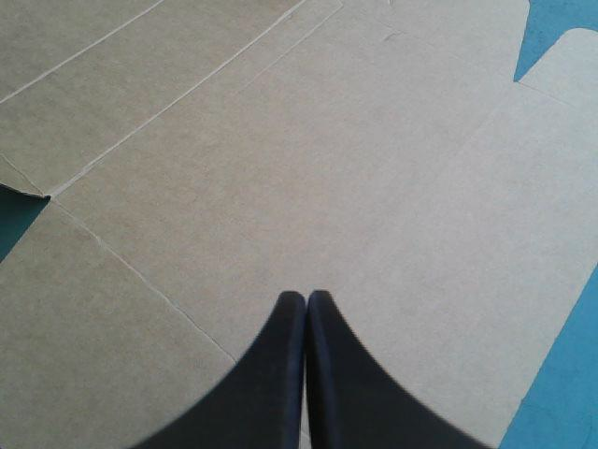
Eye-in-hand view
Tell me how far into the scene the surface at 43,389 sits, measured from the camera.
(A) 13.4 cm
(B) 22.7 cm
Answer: (B)
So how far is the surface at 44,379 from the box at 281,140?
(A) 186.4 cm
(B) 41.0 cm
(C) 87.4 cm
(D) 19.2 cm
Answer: (D)
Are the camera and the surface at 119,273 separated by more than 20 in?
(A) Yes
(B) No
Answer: (B)
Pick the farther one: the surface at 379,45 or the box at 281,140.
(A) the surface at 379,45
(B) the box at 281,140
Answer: (A)
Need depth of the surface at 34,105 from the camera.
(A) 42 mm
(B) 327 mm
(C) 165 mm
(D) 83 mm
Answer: (B)
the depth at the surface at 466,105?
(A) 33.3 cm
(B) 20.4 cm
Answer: (A)
